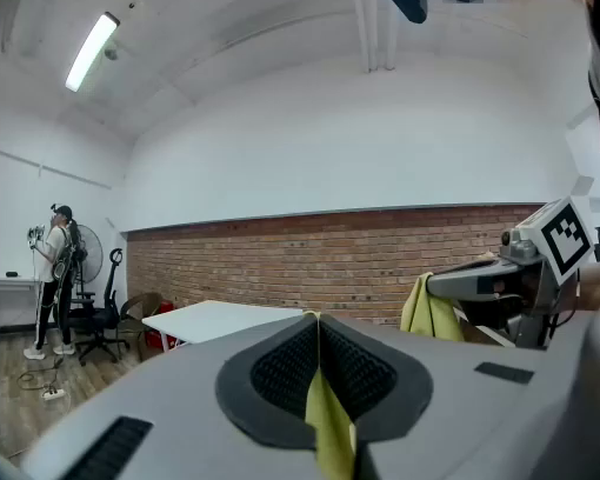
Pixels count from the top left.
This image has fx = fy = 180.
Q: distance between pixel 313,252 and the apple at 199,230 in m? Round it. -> Apple not found.
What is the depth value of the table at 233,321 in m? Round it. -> ~1.0 m.
